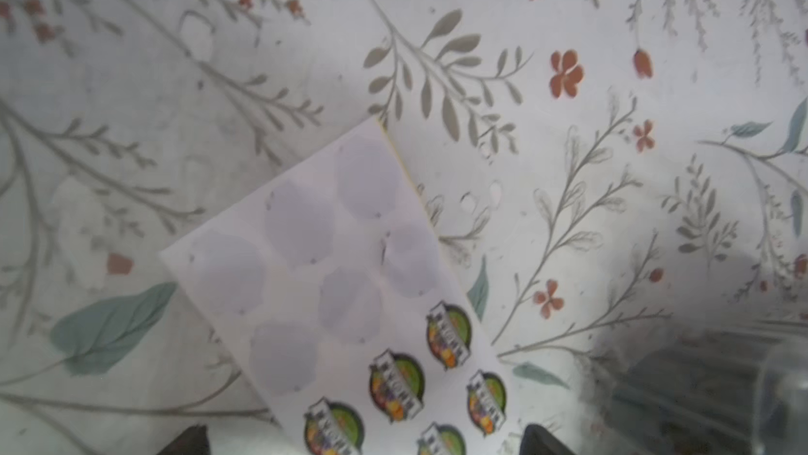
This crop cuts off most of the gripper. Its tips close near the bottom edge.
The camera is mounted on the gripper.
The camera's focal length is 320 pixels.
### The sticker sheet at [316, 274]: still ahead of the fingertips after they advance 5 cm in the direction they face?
No

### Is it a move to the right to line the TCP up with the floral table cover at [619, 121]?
Yes

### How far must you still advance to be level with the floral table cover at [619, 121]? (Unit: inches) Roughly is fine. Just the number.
3

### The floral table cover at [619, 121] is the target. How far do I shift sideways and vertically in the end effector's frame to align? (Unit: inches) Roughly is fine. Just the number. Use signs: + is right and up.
4, 3

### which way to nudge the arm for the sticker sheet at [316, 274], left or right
left

